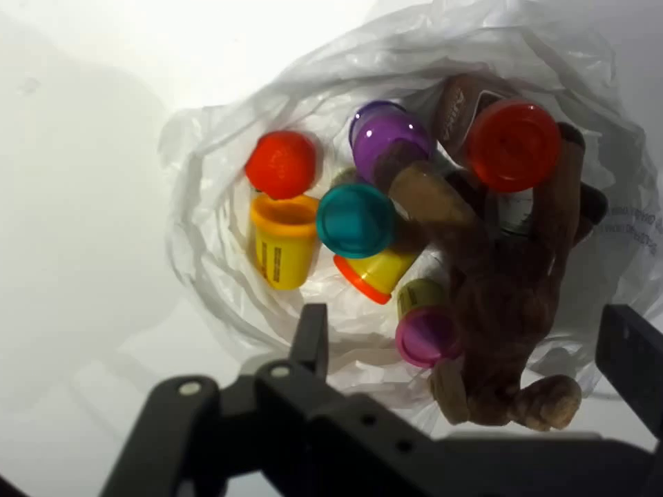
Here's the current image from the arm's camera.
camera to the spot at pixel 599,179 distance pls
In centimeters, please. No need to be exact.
Its depth is about 34 cm.
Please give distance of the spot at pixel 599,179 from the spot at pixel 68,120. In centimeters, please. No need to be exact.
I get 36 cm.
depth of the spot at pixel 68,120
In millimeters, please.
Looks like 351 mm.
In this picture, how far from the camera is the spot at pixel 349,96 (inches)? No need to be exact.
It's roughly 13 in from the lens.
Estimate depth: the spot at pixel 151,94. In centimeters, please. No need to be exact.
34 cm or so.
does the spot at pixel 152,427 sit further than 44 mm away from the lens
yes
